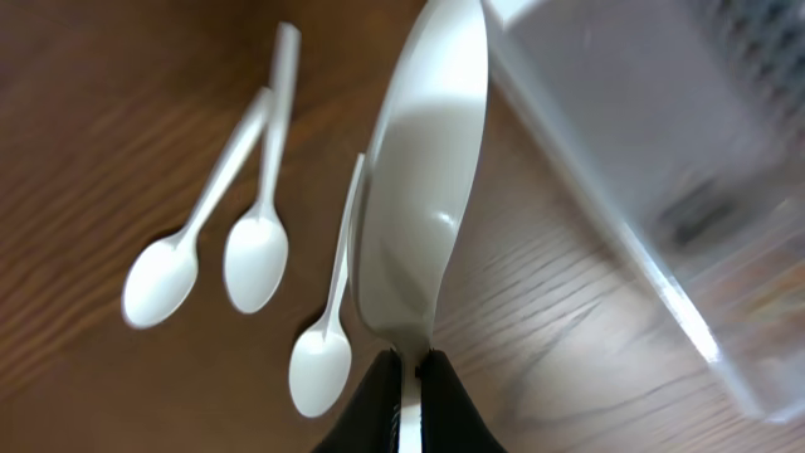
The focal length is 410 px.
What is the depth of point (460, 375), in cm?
26.6
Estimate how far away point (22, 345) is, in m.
0.279
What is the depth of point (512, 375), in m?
0.265
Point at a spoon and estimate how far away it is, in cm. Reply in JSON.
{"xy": [160, 278], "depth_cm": 25.2}
